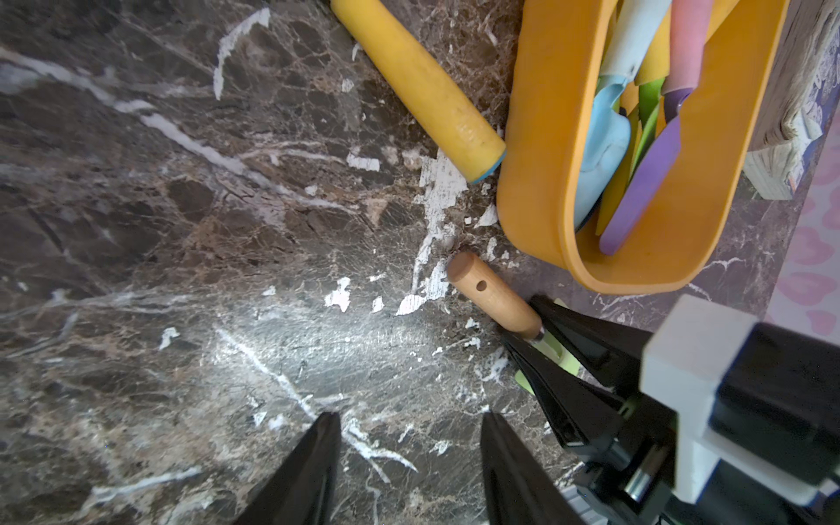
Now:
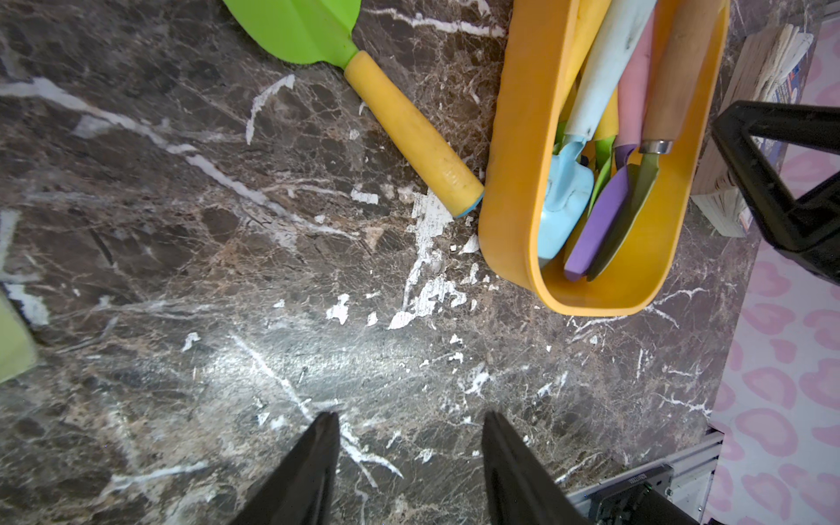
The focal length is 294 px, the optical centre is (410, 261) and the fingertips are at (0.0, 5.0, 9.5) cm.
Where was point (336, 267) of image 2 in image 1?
[333, 247]
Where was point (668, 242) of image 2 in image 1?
[721, 203]
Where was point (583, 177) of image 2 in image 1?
[620, 129]
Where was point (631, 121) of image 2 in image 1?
[688, 57]
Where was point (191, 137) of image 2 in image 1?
[144, 91]
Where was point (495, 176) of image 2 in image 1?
[517, 133]
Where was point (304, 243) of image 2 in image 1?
[294, 219]
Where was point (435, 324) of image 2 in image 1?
[449, 308]
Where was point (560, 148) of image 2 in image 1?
[597, 91]
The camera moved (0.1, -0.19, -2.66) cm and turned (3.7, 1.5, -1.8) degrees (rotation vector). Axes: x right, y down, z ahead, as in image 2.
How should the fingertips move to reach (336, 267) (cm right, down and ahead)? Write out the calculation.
Match in image 1: (333, 247)
Lens distortion: small
With the camera's turn undone = (333, 247) rotated by (-3.7, -1.5, 1.8) degrees = (325, 263)
Shift in x = 325 - 336 = -11 px
Pixels from centre = 325 - 410 = -85 px
Depth = (focal length * move right - pixels from centre * move ahead) / shift = (294 * 0.1 - (-85) * (-2.66)) / (-11) = (29.4 - 226.1) / (-11) = -196.7 / (-11) = 17.9 cm
Right of the camera = (x - centre x) * depth / focal length = (336 - 410) * 17.9 / 294 = -4.5 cm
Down from the camera = (y - centre y) * depth / focal length = (267 - 261) * 17.9 / 294 = 0.4 cm
From the fingertips = (right, down, depth) - fingertips = (-4.5, 0.4, 17.9) - (0.0, 5.0, 9.5) = (-4.5, -4.6, 8.4) cm
Is that point where the fingertips would close? no
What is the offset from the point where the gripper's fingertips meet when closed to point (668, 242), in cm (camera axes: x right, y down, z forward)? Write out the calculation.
Match in image 1: (721, 203)
Lens distortion: small
With the camera's turn undone = (721, 203) rotated by (-3.7, -1.5, 1.8) degrees = (704, 233)
Shift in x = 704 - 668 = 36 px
Pixels from centre = 704 - 410 = 294 px
Depth = (focal length * move right - pixels from centre * move ahead) / shift = (294 * 0.1 - 294 * (-2.66)) / 36 = (29.4 - (-782.04)) / 36 = 811.44 / 36 = 22.5 cm
Right of the camera ≈ 19.9 cm
Down from the camera ≈ -1.4 cm
From the fingertips = (right, down, depth) - fingertips = (19.9, -1.4, 22.5) - (0.0, 5.0, 9.5) = (19.9, -6.4, 13.0) cm
Is that point where the fingertips would close? no
